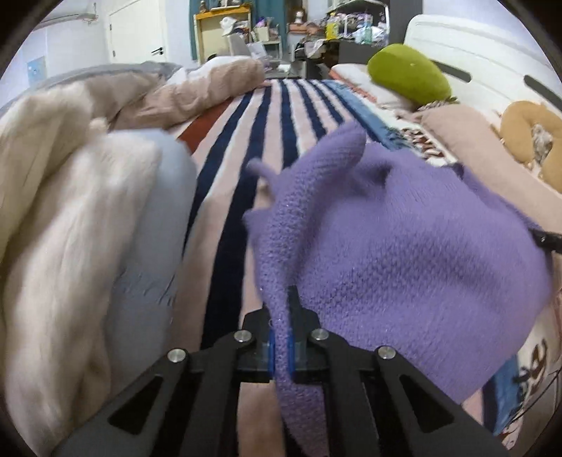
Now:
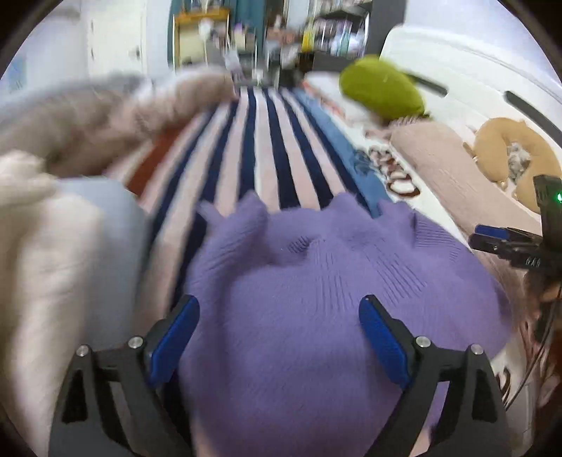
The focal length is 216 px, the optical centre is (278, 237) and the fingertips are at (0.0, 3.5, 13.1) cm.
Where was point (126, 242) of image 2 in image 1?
[178, 189]
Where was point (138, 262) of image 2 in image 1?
[187, 213]
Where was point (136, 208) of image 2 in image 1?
[188, 160]
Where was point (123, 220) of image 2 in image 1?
[176, 167]
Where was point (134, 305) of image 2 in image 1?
[182, 252]
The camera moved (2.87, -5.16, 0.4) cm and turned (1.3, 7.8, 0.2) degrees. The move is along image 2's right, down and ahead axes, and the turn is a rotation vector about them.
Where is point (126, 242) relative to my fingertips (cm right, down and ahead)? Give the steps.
Match in image 1: (178, 189)
Lens distortion: too large to triangulate
Depth by eye ≈ 19.3 cm
Right of the camera ≈ -16.6 cm
Down from the camera ≈ 0.6 cm
Offset = (right, down, depth) - fingertips = (-16.6, 0.6, 19.3) - (0.0, 3.5, 13.1) = (-16.6, -2.9, 6.2) cm
If I closed now, would that point be between the fingertips? no
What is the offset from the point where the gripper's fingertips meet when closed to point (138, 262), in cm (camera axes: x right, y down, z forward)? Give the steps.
Match in image 1: (187, 213)
Lens distortion: too large to triangulate
Depth by eye ≈ 22.0 cm
Right of the camera ≈ -17.0 cm
Down from the camera ≈ 3.1 cm
Offset = (right, down, depth) - fingertips = (-17.0, 3.1, 22.0) - (0.0, 3.5, 13.1) = (-17.0, -0.4, 8.9) cm
If I closed now, would that point be between the fingertips? no
